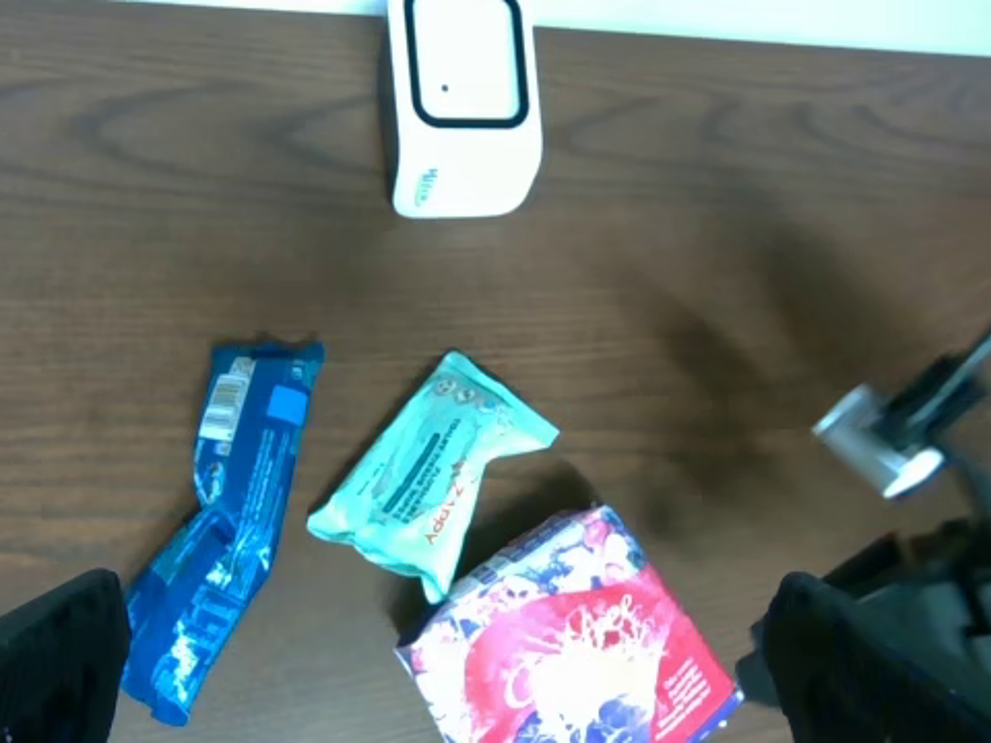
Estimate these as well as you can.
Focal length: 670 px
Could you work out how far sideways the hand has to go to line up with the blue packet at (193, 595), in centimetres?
11.4 cm to the left.

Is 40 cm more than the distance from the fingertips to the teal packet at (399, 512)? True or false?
True.

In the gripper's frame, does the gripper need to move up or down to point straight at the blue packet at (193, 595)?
Down.

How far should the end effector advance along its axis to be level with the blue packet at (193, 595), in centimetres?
15.8 cm.

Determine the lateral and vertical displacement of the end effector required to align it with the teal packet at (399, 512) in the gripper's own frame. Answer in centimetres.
2.3 cm to the left / 14.5 cm down.

